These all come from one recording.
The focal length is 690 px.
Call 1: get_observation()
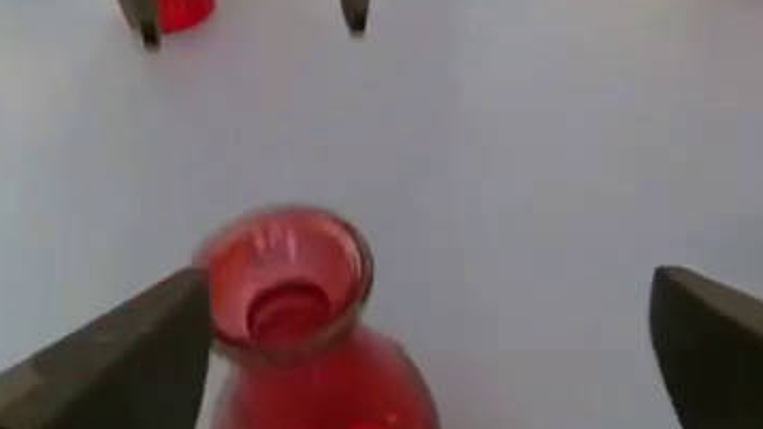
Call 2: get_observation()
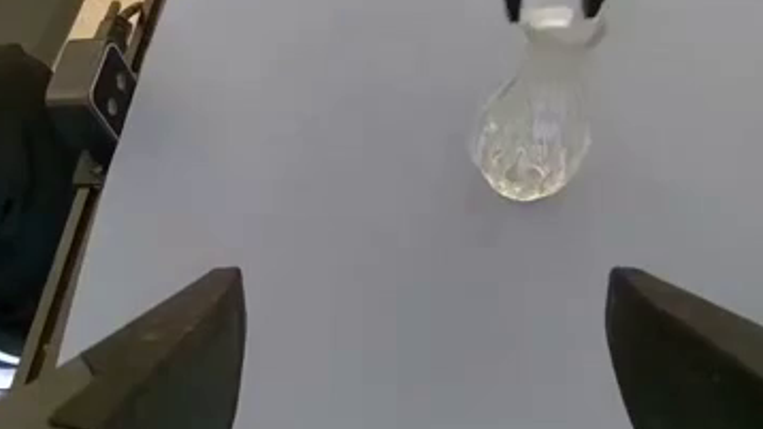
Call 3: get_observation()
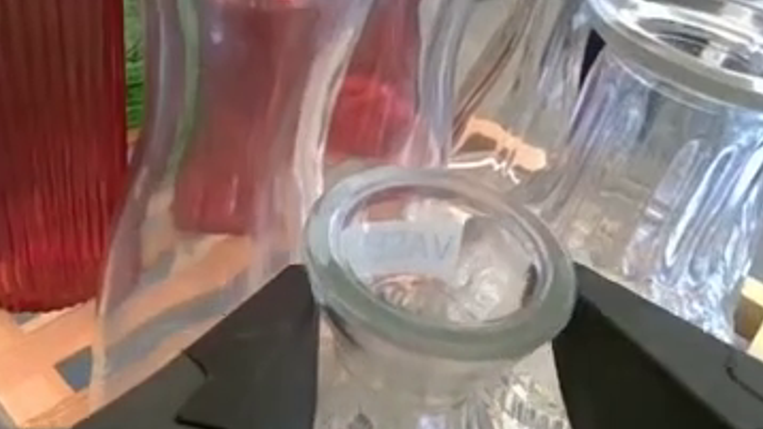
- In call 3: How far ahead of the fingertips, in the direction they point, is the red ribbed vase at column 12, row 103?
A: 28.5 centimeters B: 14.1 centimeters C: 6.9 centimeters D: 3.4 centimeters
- C
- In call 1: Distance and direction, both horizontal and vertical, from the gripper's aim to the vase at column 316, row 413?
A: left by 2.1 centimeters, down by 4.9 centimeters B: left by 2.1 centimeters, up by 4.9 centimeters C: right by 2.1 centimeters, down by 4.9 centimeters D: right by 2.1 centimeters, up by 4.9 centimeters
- A
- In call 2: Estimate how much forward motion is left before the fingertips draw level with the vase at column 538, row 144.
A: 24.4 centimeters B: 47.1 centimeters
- A
